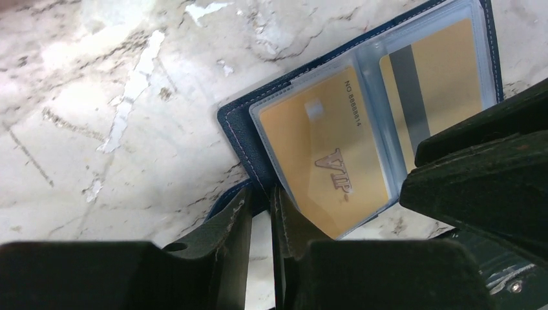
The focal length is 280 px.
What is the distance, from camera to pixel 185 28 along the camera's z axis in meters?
0.123

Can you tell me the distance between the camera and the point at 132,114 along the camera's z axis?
127mm

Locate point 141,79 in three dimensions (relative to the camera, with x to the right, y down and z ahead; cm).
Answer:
(-6.0, -3.5, 12.4)

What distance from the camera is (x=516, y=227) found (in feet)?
0.264

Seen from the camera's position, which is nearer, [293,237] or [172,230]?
[293,237]

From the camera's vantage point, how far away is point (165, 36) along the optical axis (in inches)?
4.79

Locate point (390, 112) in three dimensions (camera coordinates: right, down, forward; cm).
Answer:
(6.2, -2.5, 15.1)

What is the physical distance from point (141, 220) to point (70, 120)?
0.187 ft

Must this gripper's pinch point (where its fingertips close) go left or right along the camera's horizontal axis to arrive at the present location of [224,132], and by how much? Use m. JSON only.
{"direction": "left", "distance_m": 0.019}

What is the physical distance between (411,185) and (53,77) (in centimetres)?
14.7

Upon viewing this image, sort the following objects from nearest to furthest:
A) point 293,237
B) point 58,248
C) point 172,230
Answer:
point 58,248, point 293,237, point 172,230

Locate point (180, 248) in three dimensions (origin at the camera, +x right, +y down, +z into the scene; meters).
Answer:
(-0.024, 0.023, 0.071)

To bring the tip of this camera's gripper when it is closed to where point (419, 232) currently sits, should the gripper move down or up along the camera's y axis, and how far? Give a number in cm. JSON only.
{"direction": "down", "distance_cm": 3.4}

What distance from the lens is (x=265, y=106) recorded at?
0.450 feet

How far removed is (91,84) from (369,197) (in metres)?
0.152

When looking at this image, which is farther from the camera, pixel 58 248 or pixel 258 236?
pixel 258 236

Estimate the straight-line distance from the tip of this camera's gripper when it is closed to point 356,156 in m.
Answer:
0.055

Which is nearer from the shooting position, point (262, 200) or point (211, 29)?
point (211, 29)

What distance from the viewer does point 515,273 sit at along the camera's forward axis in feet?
0.763

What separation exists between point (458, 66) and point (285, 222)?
0.138 metres

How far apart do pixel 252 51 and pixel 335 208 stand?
0.096m

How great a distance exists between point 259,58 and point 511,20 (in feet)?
0.504

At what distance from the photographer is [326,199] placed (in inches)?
6.22

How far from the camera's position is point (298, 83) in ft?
0.456

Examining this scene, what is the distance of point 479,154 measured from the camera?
0.263 ft

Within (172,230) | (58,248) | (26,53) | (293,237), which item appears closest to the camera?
(58,248)

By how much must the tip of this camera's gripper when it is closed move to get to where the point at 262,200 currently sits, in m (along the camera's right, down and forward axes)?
(-0.001, 0.004, 0.005)
